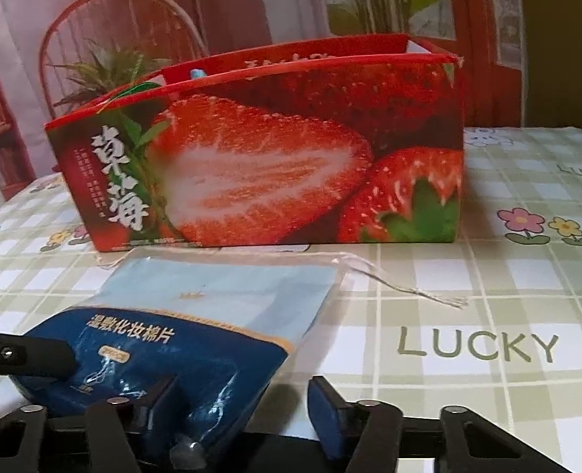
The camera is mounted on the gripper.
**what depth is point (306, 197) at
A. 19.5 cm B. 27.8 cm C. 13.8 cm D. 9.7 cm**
B

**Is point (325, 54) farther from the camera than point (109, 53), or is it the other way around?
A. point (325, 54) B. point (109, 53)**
B

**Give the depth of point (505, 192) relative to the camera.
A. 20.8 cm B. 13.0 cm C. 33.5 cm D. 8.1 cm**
C

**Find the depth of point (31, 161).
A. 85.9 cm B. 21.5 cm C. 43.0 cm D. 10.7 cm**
A

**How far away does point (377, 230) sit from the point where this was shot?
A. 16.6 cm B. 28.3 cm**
B

